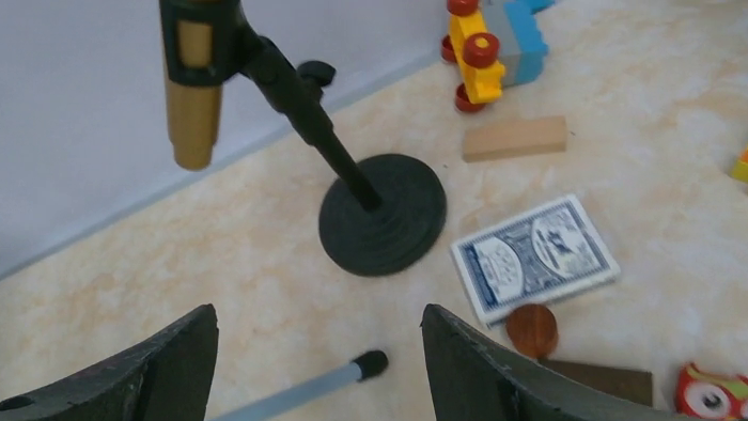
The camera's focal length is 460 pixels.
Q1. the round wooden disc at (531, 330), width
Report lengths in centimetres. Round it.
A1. 3 cm

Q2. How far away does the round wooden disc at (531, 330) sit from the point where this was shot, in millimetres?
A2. 280 mm

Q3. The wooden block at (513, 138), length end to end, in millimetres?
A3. 77 mm

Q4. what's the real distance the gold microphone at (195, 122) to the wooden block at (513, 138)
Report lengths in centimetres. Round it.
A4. 24 cm

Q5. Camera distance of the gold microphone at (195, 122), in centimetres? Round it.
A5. 26 cm

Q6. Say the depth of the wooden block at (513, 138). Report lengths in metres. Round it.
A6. 0.36 m

